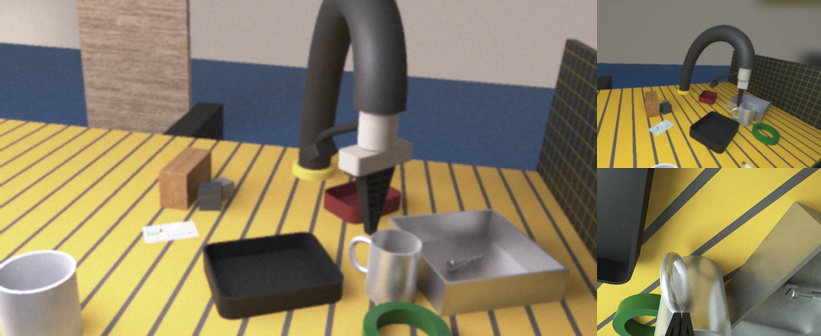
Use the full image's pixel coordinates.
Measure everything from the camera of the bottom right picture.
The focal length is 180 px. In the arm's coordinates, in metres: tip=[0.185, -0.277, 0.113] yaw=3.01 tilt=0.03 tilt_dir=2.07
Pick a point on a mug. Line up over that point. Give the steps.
Mug: pixel (693, 295)
Where the gripper would land: (685, 250)
Gap right in the picture ≈ 0.009 m
Gap up in the picture ≈ -0.008 m
Picture right, in the arm's axes = (cos(yaw), sin(yaw)) = (cos(3.01), sin(3.01)) = (-0.991, 0.131)
Picture up, in the arm's axes = (-sin(yaw), cos(yaw)) = (-0.131, -0.991)
Move = gap right * picture right + gap up * picture up = 0.009 * (-0.991, 0.131) + (-0.008) * (-0.131, -0.991) = (-0.008, 0.009) m
Goal = tip + move = (0.185, -0.277) + (-0.008, 0.009) = (0.177, -0.268) m
Distance to move = sqrt((-0.008)^2 + 0.009^2) = 0.012 m
Lined up already (within 0.02 m)? 0.012 < 0.02, so yes
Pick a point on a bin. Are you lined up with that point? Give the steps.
Bin: pixel (778, 266)
Where the gripper would land: (685, 250)
Gap right in the picture ≈ 0.082 m
Gap up in the picture ≈ 0.015 m (as if seen from straight overhead; perspective puts the point's pixel below the landing spot)
Picture right, in the arm's axes = (cos(yaw), sin(yaw)) = (cos(3.01), sin(3.01)) = (-0.991, 0.131)
Picture up, in the arm's axes = (-sin(yaw), cos(yaw)) = (-0.131, -0.991)
Move = gap right * picture right + gap up * picture up = 0.082 * (-0.991, 0.131) + 0.015 * (-0.131, -0.991) = (-0.083, -0.004) m
Goal = tip + move = (0.185, -0.277) + (-0.083, -0.004) = (0.102, -0.281) m
Distance to move = sqrt((-0.083)^2 + (-0.004)^2) = 0.083 m
Lined up (within 0.02 m)? 0.083 >= 0.02, so no
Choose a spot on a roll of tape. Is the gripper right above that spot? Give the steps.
Roll of tape: pixel (635, 309)
Where the gripper would land: (685, 250)
Gap right in the picture ≈ -0.066 m
Gap up in the picture ≈ -0.079 m
Picture right, in the arm's axes = (cos(yaw), sin(yaw)) = (cos(3.01), sin(3.01)) = (-0.991, 0.131)
Picture up, in the arm's axes = (-sin(yaw), cos(yaw)) = (-0.131, -0.991)
Move = gap right * picture right + gap up * picture up = -0.066 * (-0.991, 0.131) + (-0.079) * (-0.131, -0.991) = (0.076, 0.070) m
Goal = tip + move = (0.185, -0.277) + (0.076, 0.070) = (0.261, -0.207) m
Distance to move = sqrt(0.076^2 + 0.070^2) = 0.103 m
Lined up (within 0.02 m)? 0.103 >= 0.02, so no
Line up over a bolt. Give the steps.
Bolt: pixel (795, 292)
Where the gripper would land: (685, 250)
Gap right in the picture ≈ 0.130 m
Gap up in the picture ≈ -0.049 m
Picture right, in the arm's axes = (cos(yaw), sin(yaw)) = (cos(3.01), sin(3.01)) = (-0.991, 0.131)
Picture up, in the arm's axes = (-sin(yaw), cos(yaw)) = (-0.131, -0.991)
Move = gap right * picture right + gap up * picture up = 0.130 * (-0.991, 0.131) + (-0.049) * (-0.131, -0.991) = (-0.122, 0.066) m
Goal = tip + move = (0.185, -0.277) + (-0.122, 0.066) = (0.063, -0.211) m
Distance to move = sqrt((-0.122)^2 + 0.066^2) = 0.139 m
Lined up already (within 0.02 m)? 0.139 >= 0.02, so no
